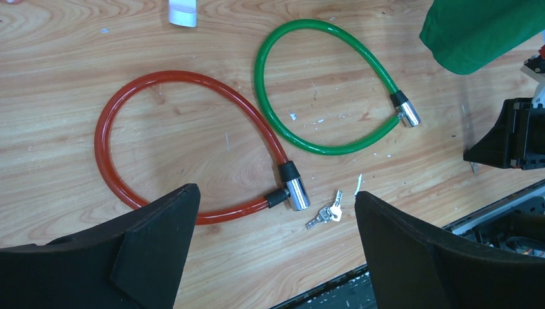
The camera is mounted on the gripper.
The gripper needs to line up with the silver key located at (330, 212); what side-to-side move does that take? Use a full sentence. The left/right gap between the gripper fingers and the silver key located at (330, 212) measures 69 mm right.
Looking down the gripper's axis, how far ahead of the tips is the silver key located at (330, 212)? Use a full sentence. Moving straight along its axis, the tool tip reaches the level of the silver key located at (330, 212) after 101 mm.
